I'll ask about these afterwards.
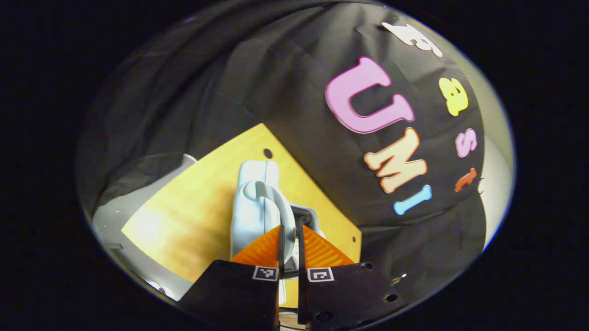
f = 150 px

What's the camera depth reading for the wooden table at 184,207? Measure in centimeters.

The distance between the lens and the wooden table at 184,207 is 27.5 cm.

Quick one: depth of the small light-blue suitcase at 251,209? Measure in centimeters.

By my estimate, the small light-blue suitcase at 251,209 is 19.9 cm from the camera.

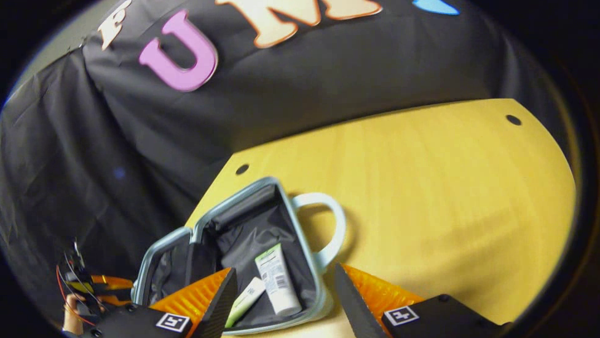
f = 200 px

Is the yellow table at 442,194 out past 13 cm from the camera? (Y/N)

Y

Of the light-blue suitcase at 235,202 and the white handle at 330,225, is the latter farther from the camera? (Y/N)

N

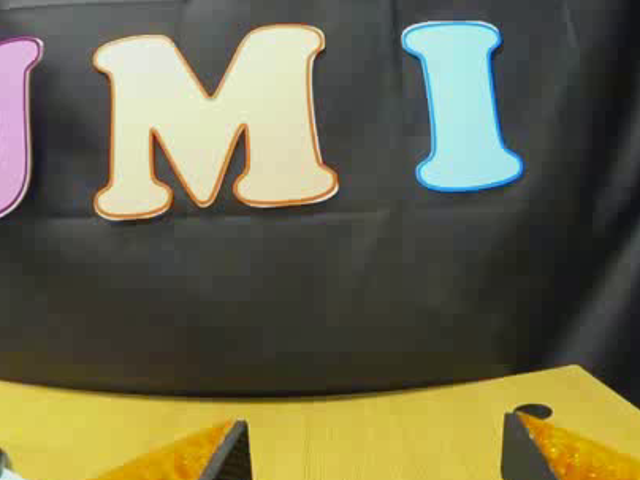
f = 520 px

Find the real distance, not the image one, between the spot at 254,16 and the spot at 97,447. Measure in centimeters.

In the real scene, the spot at 254,16 and the spot at 97,447 are separated by 78.5 cm, point to point.

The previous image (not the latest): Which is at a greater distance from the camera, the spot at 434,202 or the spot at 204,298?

Comparing how far the spot at 434,202 and the spot at 204,298 are from the camera, the farther is the spot at 434,202.

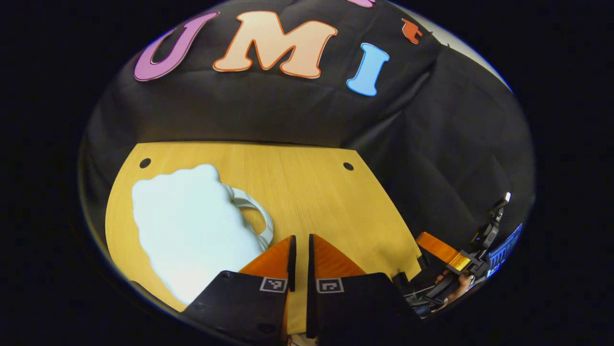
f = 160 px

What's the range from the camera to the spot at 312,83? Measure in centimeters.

The estimated depth of the spot at 312,83 from the camera is 41.3 cm.

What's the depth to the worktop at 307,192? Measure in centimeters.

In camera coordinates, the worktop at 307,192 has a depth of 46.3 cm.

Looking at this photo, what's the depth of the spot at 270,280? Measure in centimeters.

By my estimate, the spot at 270,280 is 6.6 cm from the camera.

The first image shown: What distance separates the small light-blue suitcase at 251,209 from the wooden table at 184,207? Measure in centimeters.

The 3D distance between the small light-blue suitcase at 251,209 and the wooden table at 184,207 comes to 22.5 cm.

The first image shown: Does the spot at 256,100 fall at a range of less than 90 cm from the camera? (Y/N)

Y

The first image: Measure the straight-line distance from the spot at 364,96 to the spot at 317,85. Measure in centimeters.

The segment joining the spot at 364,96 and the spot at 317,85 has a length of 17.8 cm.

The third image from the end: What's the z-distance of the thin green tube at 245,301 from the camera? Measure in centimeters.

The distance from the camera to the thin green tube at 245,301 comes out to 23.4 cm.

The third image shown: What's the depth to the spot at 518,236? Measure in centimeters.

From the lens, the spot at 518,236 is about 78.0 cm away.

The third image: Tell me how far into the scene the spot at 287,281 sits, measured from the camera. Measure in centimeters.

By my estimate, the spot at 287,281 is 76.2 cm from the camera.

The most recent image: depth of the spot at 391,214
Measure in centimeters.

Looking through the camera, the spot at 391,214 is about 48.7 cm away.

